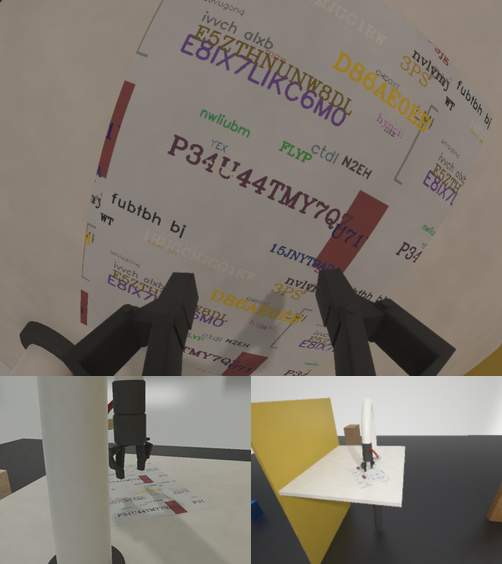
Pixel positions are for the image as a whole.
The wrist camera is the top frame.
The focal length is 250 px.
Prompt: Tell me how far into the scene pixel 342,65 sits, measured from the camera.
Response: The camera is 4.2 in from pixel 342,65.

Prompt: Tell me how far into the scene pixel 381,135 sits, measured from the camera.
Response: The camera is 4.7 in from pixel 381,135.

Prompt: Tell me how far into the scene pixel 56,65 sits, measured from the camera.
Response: The camera is 3.9 in from pixel 56,65.

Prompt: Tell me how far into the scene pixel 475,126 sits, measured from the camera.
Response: The camera is 4.6 in from pixel 475,126.

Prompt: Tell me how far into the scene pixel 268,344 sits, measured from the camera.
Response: The camera is 6.7 in from pixel 268,344.

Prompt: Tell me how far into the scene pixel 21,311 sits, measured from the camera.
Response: The camera is 6.5 in from pixel 21,311.

